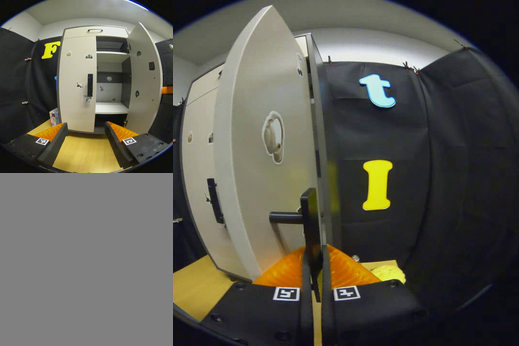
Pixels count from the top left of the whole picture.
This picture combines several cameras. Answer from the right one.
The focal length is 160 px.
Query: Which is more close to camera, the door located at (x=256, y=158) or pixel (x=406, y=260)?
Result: door located at (x=256, y=158)
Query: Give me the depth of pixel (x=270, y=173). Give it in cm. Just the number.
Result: 9.7
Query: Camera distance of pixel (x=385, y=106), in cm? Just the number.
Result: 60.3
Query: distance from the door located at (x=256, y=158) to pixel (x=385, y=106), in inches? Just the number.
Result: 25.6
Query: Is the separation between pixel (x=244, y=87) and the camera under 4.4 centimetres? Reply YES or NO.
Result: NO
